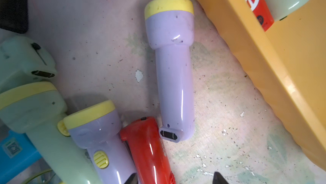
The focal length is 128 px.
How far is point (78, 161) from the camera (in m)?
0.132
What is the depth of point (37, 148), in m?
0.121
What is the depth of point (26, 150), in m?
0.129
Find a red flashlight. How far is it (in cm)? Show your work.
Position in the image: (152, 157)
Endpoints: (136, 168), (166, 155)
Apparent size = sqrt((166 - 136)**2 + (168 - 155)**2) = 33 px
Physical size ~ 3.4 cm
Distance from the camera = focal length * physical size / apparent size = 128 * 3.4 / 33 = 13.2 cm
